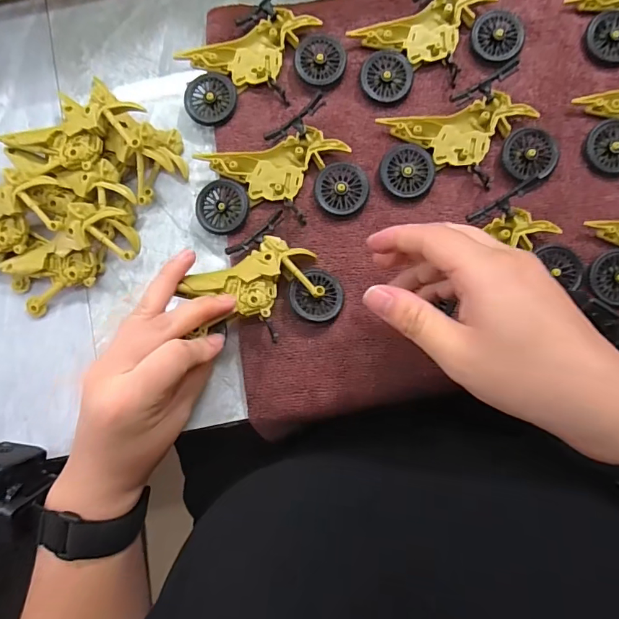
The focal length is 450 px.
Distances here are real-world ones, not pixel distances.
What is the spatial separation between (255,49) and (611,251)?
0.287 metres

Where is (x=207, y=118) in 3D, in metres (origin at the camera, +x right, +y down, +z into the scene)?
(-0.075, -0.140, 0.329)

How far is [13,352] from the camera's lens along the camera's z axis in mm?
322

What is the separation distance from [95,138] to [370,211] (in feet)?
0.650

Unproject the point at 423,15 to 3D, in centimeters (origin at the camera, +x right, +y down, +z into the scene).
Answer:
(8.3, -21.4, 33.2)

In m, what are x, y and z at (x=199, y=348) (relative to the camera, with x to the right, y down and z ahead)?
(-0.063, 0.022, 0.256)

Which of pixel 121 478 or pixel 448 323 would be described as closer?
pixel 448 323

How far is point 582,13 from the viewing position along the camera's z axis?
33.4 centimetres

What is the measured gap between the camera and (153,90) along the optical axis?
34.4 centimetres

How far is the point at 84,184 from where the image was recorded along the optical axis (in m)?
0.308

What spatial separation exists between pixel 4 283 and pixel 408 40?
0.345 m

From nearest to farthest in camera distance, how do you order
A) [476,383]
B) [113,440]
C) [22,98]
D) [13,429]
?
1. [476,383]
2. [113,440]
3. [13,429]
4. [22,98]

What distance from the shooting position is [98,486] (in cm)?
25.8

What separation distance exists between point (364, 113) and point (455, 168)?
0.077m

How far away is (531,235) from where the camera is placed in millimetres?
309

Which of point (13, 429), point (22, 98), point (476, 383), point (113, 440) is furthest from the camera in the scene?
point (22, 98)

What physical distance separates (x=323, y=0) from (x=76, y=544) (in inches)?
16.11

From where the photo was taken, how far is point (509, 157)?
0.316 metres

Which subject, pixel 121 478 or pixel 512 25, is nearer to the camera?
pixel 121 478

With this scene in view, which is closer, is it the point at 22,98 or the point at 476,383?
the point at 476,383

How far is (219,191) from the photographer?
316 millimetres

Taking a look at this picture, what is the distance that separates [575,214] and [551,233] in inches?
0.89

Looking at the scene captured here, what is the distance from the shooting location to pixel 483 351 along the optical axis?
201 mm
